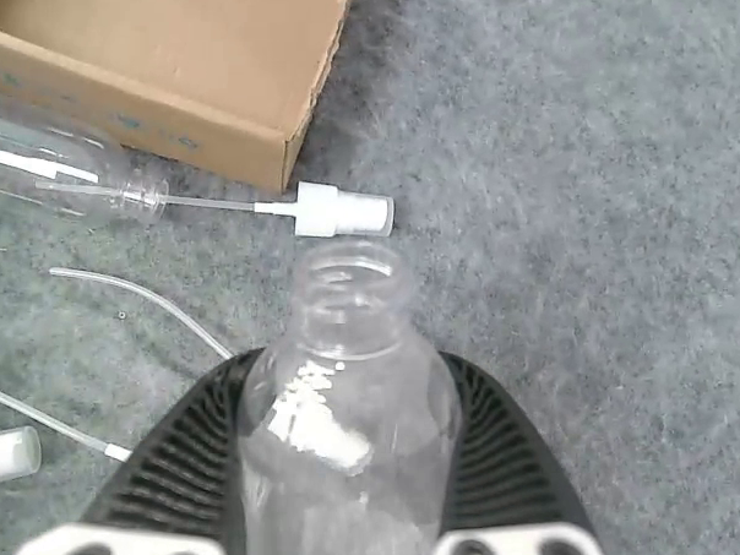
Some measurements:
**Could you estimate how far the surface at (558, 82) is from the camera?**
Approximately 0.295 m

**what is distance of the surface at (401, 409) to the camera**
Approximately 0.110 m

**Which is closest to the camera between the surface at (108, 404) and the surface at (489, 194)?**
The surface at (108, 404)

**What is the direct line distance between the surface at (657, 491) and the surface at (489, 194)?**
Approximately 0.158 m

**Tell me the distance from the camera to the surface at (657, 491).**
Approximately 0.251 m

